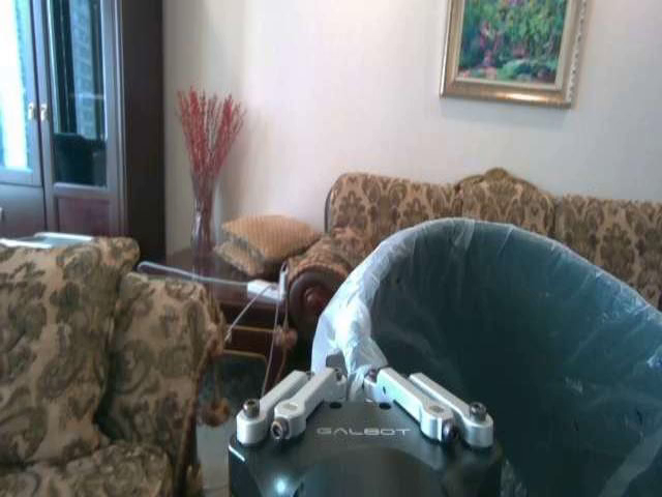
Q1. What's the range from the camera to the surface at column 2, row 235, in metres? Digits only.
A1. 1.890

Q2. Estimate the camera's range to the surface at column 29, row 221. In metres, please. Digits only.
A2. 1.895

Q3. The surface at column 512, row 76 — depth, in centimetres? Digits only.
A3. 207.0

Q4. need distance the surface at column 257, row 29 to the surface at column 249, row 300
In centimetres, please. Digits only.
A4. 137.8

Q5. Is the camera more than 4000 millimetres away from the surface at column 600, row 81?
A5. No

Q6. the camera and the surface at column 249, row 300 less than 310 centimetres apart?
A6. Yes

